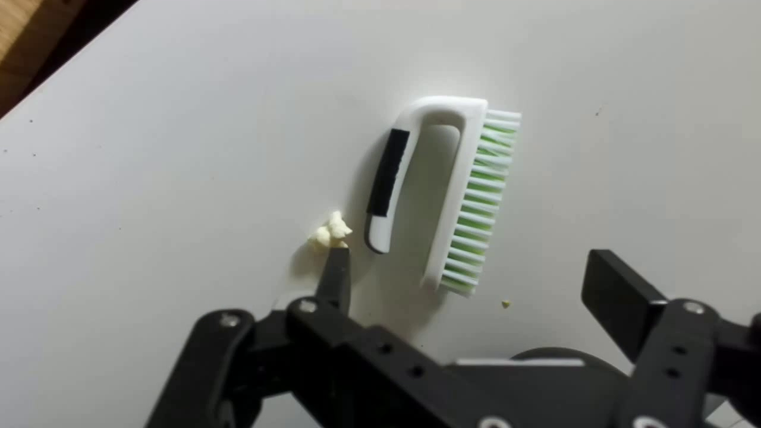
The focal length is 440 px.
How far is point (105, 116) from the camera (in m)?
0.227
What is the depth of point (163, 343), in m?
0.252
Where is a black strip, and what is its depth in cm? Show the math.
Pixel: (381, 191)
Opposite edges: (375, 215), (399, 129)
Size in the image = sqrt((399 - 375)**2 + (215 - 129)**2) = 89 px
Physical size ~ 4.7 cm
Distance = focal length * physical size / size in the image = 440 * 4.7 / 89 = 23.2 cm
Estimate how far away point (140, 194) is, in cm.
23.6
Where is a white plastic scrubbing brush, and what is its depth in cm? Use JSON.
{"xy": [487, 126], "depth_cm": 22.8}
